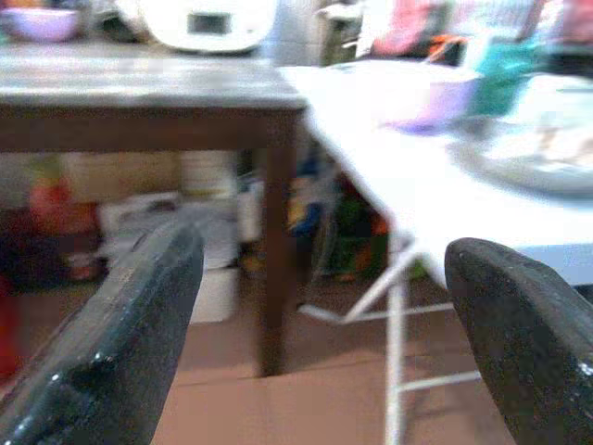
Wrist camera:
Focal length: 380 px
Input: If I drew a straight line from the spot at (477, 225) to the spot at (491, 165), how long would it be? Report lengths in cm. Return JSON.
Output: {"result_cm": 10.0}
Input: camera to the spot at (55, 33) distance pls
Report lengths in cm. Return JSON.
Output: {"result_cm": 87.2}
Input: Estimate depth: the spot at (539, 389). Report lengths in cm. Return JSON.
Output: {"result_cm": 6.5}
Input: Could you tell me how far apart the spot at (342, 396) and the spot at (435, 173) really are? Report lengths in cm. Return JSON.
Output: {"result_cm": 75.6}
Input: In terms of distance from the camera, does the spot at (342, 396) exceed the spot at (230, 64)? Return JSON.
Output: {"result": true}
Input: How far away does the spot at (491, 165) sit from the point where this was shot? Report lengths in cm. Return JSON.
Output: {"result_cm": 32.0}
